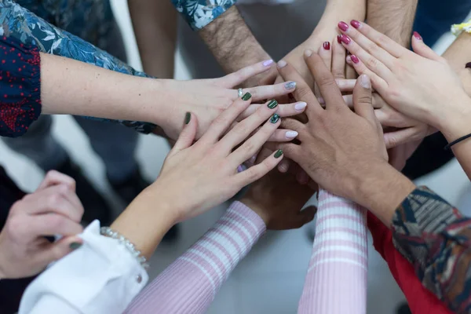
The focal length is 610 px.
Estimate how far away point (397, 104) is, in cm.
78.9
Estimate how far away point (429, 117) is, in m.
0.774
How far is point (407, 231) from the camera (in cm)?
64.7
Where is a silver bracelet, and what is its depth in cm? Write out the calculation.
Location: (125, 245)
Endpoints: (101, 227), (148, 264)
Span in the image = √((148 − 101)² + (264 − 227)²) = 60 px
Real span ≈ 6.2 cm
Distance from the camera = focal length × real span / span in the image = 610 × 6.2 / 60 = 63.0 cm
